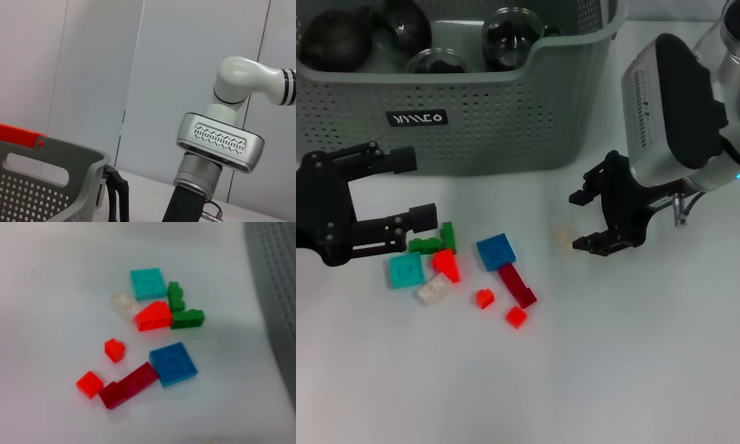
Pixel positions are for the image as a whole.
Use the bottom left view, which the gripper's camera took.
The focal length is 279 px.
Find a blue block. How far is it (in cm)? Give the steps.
Pixel: (172, 363)
Opposite edges: (166, 346), (179, 381)
Apparent span = √((179 - 166)² + (381 - 346)²) = 37 px
Physical span ≈ 3.3 cm
Distance = focal length · physical span / apparent span = 279 · 3.3 / 37 = 24.9 cm
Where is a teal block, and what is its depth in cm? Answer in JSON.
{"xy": [148, 283], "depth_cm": 28.1}
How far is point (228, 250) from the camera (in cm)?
33.9
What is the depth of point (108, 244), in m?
0.32
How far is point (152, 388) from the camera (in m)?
0.24
